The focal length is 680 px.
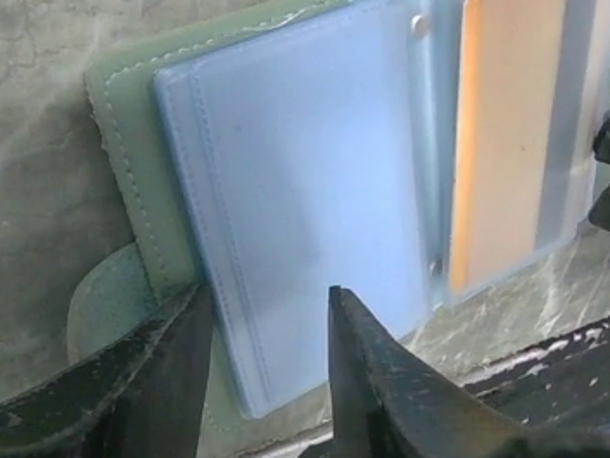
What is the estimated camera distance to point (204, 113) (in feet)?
0.447

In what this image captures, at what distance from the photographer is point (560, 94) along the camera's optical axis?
0.195 metres

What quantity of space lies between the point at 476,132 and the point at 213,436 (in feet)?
0.353

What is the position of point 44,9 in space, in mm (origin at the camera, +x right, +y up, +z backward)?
(-47, 39, -120)

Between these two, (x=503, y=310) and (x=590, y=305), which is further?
(x=590, y=305)

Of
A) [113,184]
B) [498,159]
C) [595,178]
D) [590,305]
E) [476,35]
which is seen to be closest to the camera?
[113,184]

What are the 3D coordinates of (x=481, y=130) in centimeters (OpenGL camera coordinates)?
(4.7, 2.6, -18.0)

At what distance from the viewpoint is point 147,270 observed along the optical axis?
5.97 inches

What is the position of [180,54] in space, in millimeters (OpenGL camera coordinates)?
(-25, 35, -137)

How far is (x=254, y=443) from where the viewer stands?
0.633 ft

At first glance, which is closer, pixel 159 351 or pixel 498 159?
pixel 159 351

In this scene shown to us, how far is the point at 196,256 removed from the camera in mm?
154

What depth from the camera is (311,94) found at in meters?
0.149

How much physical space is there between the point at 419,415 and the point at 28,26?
94 mm

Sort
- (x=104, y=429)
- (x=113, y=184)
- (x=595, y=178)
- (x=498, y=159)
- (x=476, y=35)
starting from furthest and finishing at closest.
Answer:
1. (x=595, y=178)
2. (x=498, y=159)
3. (x=476, y=35)
4. (x=113, y=184)
5. (x=104, y=429)

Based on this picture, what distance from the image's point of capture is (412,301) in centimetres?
19.4

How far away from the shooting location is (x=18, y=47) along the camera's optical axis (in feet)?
0.393

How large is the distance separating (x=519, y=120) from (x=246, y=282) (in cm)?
8.9

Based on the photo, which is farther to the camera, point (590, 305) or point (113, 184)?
point (590, 305)

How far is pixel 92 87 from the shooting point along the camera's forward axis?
0.426 ft

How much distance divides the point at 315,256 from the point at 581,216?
113 millimetres
